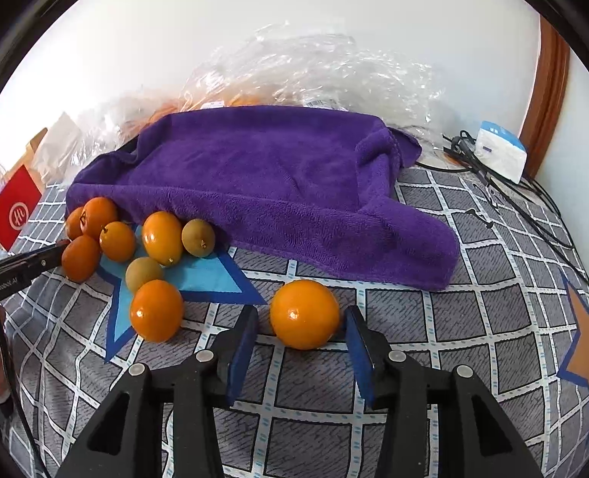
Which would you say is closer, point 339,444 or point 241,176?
point 339,444

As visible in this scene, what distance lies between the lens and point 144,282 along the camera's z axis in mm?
122

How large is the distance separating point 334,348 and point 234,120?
0.309 meters

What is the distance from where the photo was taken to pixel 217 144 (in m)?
0.271

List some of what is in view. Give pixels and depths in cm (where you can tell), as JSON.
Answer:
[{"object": "red card", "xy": [16, 214]}, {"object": "glossy orange", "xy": [304, 313], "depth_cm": 10.0}, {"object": "white-and-blue box", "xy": [500, 151]}, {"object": "fuzzy purple towel", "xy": [266, 183], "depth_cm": 20.2}]

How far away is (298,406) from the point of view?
8.9 centimetres

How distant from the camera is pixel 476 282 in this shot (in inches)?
4.96

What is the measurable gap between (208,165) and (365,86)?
26.4 centimetres

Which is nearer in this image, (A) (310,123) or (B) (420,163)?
(B) (420,163)

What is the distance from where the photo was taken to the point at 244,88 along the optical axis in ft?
1.127

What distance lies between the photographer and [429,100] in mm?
277

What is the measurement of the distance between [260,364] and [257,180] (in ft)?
0.505

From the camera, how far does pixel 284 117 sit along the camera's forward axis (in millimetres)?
279

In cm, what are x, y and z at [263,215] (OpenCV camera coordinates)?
(-1.8, -1.4, 13.5)

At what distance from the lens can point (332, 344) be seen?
11.1 centimetres

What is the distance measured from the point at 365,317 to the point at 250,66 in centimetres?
42.0

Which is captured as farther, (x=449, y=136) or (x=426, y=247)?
(x=449, y=136)

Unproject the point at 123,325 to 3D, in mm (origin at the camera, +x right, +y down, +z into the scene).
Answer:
(-113, 54, 116)
